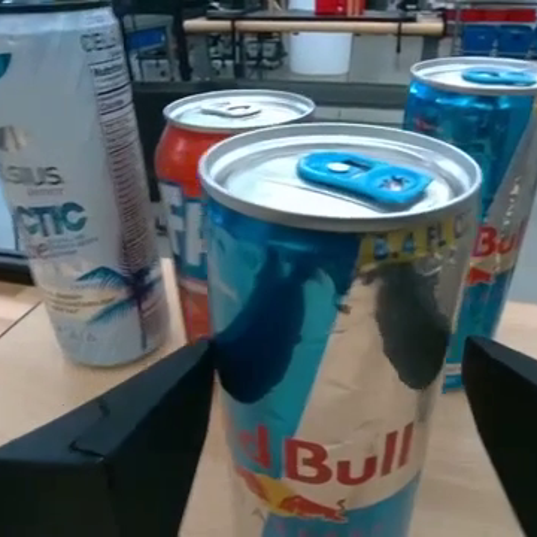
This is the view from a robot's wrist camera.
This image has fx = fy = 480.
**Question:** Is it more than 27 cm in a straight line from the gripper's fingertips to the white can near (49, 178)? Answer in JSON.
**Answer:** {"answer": false}

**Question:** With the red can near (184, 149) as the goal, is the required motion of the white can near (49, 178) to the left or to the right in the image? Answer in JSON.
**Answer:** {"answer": "right"}

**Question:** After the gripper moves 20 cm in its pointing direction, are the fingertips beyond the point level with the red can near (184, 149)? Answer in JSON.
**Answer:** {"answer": true}

